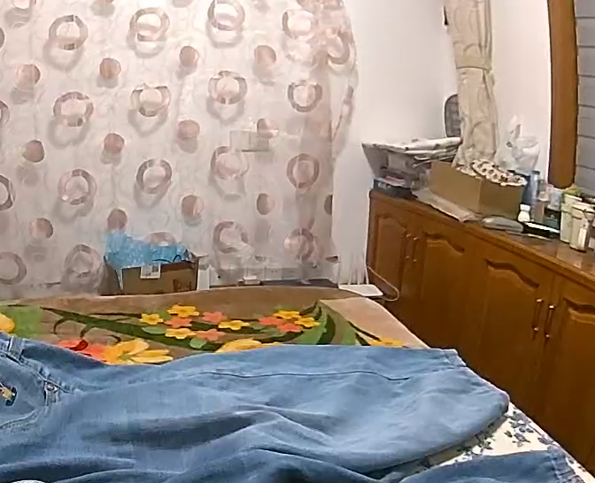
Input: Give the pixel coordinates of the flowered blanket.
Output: (202, 325)
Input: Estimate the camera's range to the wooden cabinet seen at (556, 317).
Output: ~1.48 m
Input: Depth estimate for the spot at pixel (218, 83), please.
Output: ~2.13 m
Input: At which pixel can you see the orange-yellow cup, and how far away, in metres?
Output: This photo doesn't show any orange-yellow cup.
